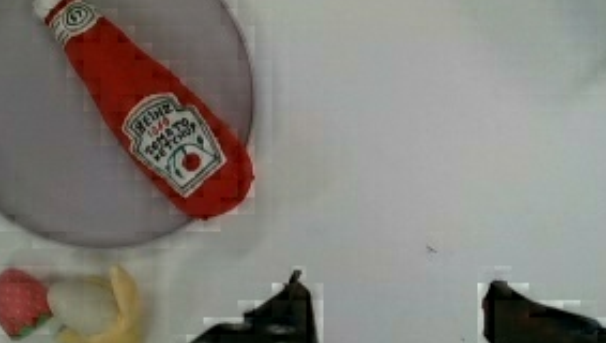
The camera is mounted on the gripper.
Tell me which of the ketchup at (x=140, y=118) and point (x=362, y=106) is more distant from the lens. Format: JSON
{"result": "point (x=362, y=106)"}
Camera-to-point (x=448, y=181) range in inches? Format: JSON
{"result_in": 21.9}
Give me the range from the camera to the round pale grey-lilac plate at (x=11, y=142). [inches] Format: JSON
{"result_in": 20.7}
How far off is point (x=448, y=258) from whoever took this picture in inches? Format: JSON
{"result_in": 21.6}
